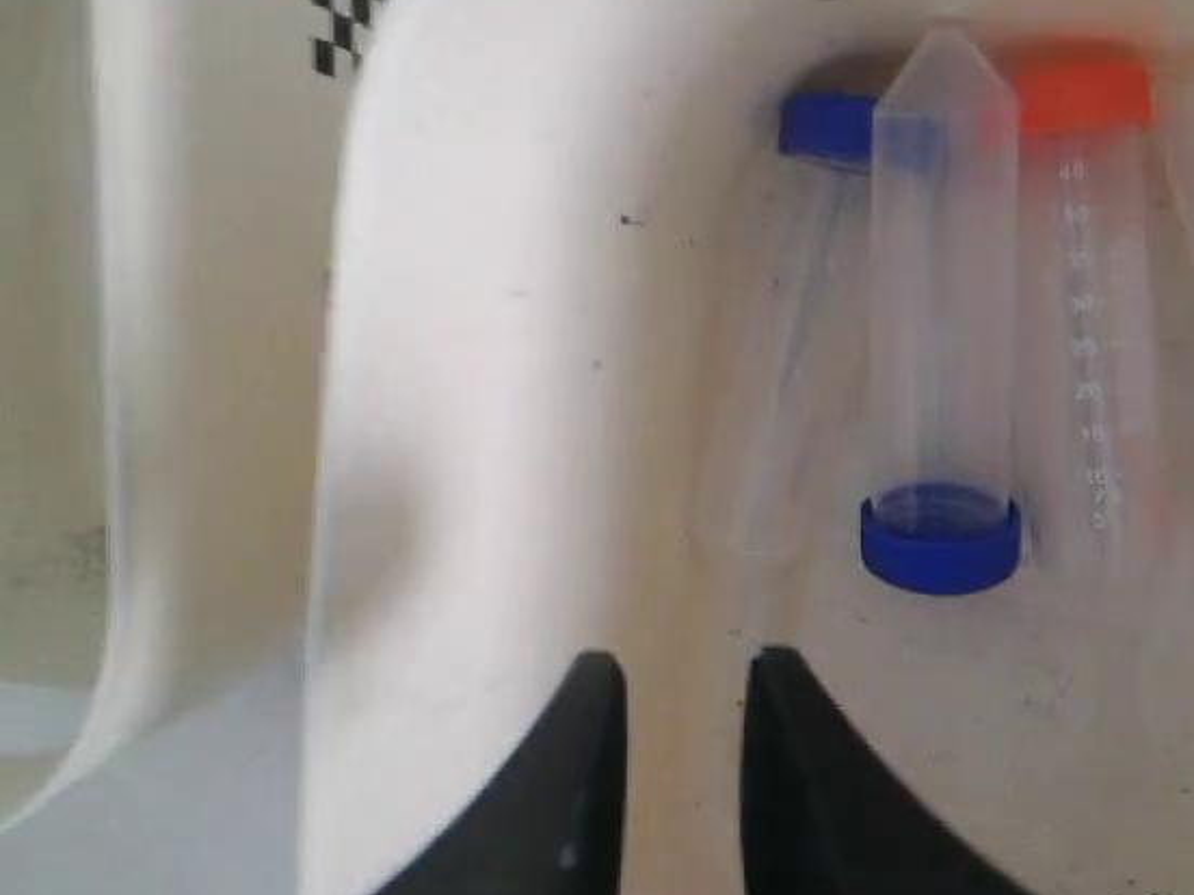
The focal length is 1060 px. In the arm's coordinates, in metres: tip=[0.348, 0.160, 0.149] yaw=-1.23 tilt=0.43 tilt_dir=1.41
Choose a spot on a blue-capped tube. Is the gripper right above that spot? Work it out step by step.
Blue-capped tube: at (942, 385)
Going straight down, the gripper lands at: (886, 518)
Offset right in the image ≈ 0.007 m
Offset up in the image ≈ 0.027 m
Image right, in the arm's axes = (cos(yaw), sin(yaw)) = (cos(-1.23), sin(-1.23)) = (0.334, -0.942)
Image up, in the arm's axes = (-sin(yaw), cos(yaw)) = (0.942, 0.334)
Move = offset right × image right + offset up × image up = 0.007 × (0.334, -0.942) + 0.027 × (0.942, 0.334) = (0.028, 0.002) m
Goal = tip + move = (0.348, 0.160) + (0.028, 0.002) = (0.376, 0.162) m
Distance to move = √(0.028² + 0.002²) = 0.028 m
Lined up (within 0.02 m)? 0.028 ≥ 0.02, so no
